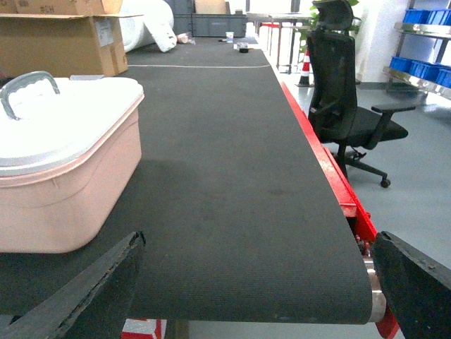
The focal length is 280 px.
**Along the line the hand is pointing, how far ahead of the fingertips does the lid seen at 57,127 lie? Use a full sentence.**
Only counting the approach direction, the lid seen at 57,127 is forward of the fingertip plane by 24.0 cm.

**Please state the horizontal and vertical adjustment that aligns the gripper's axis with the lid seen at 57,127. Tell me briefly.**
It's 21.8 cm to the left and 4.8 cm down.

